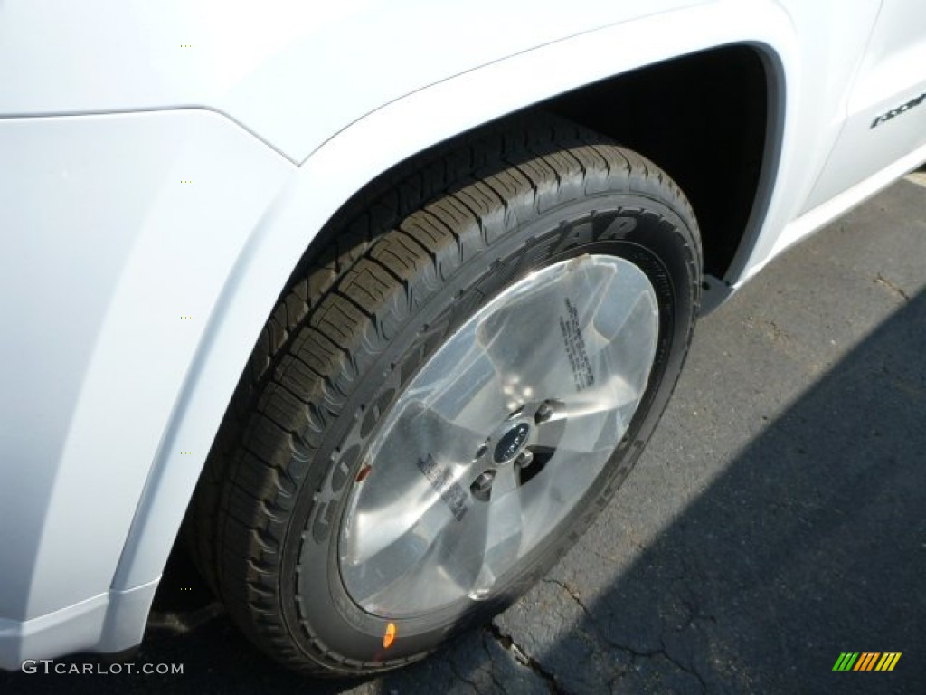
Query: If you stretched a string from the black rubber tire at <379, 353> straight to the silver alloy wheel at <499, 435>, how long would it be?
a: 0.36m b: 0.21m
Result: a
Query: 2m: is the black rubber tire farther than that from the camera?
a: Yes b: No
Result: b
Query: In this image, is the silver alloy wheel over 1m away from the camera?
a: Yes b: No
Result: a
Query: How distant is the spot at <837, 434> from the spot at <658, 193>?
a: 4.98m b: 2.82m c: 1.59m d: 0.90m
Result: d
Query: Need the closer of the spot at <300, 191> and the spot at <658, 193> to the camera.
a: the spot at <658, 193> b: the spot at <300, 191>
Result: b
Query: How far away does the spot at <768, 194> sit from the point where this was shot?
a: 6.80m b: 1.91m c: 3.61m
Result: b
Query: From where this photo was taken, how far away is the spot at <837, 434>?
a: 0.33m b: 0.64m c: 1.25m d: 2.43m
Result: d
